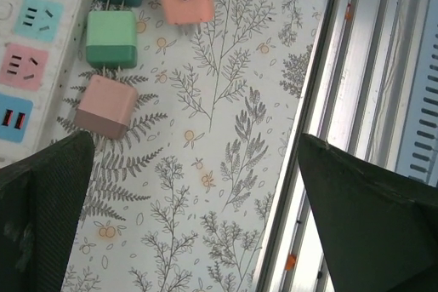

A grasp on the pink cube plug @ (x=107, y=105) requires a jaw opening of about 4.2 centimetres.
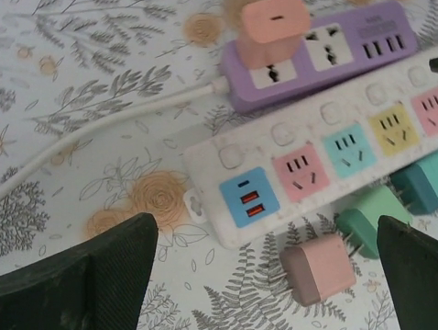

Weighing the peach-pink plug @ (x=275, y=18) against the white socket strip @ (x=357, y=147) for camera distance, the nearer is the peach-pink plug.
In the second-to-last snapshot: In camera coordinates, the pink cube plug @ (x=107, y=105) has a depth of 27.1 centimetres.
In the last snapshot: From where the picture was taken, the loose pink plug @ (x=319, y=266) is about 26.0 centimetres away.
